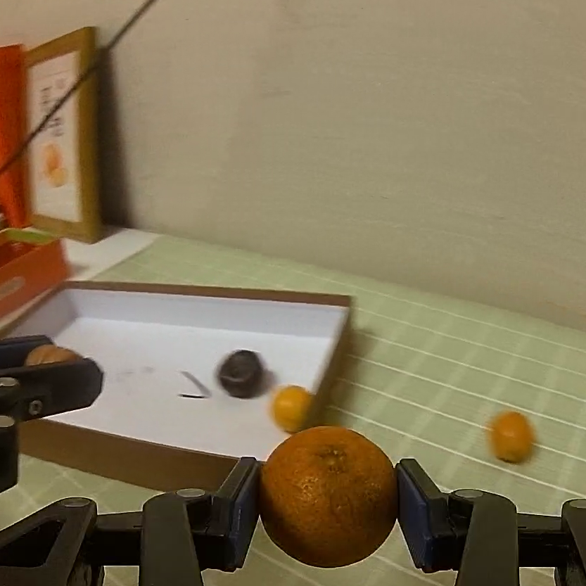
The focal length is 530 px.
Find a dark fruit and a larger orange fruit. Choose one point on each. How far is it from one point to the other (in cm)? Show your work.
Dark fruit: pixel (241, 370), depth ≈ 41.3 cm
Larger orange fruit: pixel (327, 485), depth ≈ 12.0 cm
Difference in the image plane ≈ 7.0 cm
Depth difference = 41.3 - 12.0 = 29.3 cm
Straight-line distance = √(difference in the image plane² + depth difference²) = √(7.0² + 29.3²) = 30.1 cm
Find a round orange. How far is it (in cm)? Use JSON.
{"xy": [511, 430], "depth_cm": 33.7}
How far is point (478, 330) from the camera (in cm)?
49.2
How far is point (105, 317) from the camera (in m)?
0.545
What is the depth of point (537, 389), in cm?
41.1
